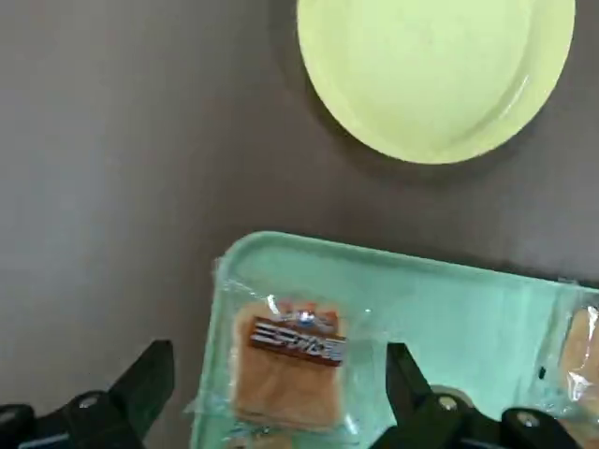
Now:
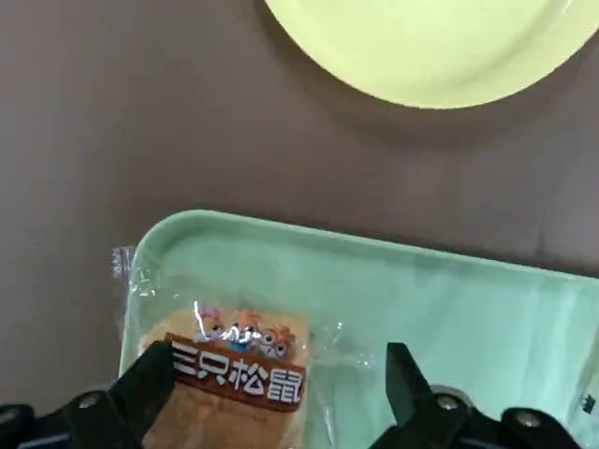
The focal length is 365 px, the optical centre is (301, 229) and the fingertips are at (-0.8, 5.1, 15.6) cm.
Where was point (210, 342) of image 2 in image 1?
[284, 322]
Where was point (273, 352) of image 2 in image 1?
[326, 328]
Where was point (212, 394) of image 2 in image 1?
[285, 355]
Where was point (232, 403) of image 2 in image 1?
[298, 360]
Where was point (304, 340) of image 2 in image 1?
[346, 321]
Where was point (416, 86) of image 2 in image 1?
[418, 148]
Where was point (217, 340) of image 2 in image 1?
[289, 320]
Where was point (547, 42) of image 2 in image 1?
[507, 117]
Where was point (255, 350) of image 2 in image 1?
[314, 327]
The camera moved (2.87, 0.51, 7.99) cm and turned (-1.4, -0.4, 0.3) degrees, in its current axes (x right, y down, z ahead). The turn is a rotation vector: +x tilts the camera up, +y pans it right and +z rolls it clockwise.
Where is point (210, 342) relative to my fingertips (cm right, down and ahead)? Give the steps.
Match in image 1: (284, 322)
Lens distortion: small
Without the rotation = (284, 322) rotated by (1.4, 0.4, -0.3) degrees = (287, 313)
Disparity in x = 287 - 210 = 77 px
Pixels from centre = 287 - 301 = -14 px
Depth = (focal length · move right - pixels from centre · move ahead) / disparity = (365 · 2.87 - (-14) · 7.99) / 77 = (1047.55 - (-111.86)) / 77 = 1159.41 / 77 = 15.1 cm
Right of the camera = (x - centre x) · depth / focal length = (210 - 301) · 15.1 / 365 = -3.8 cm
Down from the camera = (y - centre y) · depth / focal length = (342 - 229) · 15.1 / 365 = 4.7 cm
From the fingertips = (right, down, depth) - fingertips = (-3.8, 4.7, 15.1) - (-0.8, 5.1, 15.6) = (-3.0, -0.4, -0.5) cm
Between the fingers? maybe
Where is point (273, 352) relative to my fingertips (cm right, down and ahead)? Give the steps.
Match in image 1: (326, 328)
Lens distortion: small
Without the rotation = (326, 328) rotated by (1.4, 0.4, -0.3) degrees = (329, 318)
Disparity in x = 329 - 273 = 56 px
Pixels from centre = 329 - 301 = 28 px
Depth = (focal length · move right - pixels from centre · move ahead) / disparity = (365 · 2.87 - 28 · 7.99) / 56 = (1047.55 - 223.72) / 56 = 823.83 / 56 = 14.7 cm
Right of the camera = (x - centre x) · depth / focal length = (273 - 301) · 14.7 / 365 = -1.1 cm
Down from the camera = (y - centre y) · depth / focal length = (352 - 229) · 14.7 / 365 = 5.0 cm
From the fingertips = (right, down, depth) - fingertips = (-1.1, 5.0, 14.7) - (-0.8, 5.1, 15.6) = (-0.3, -0.1, -0.9) cm
Between the fingers? yes
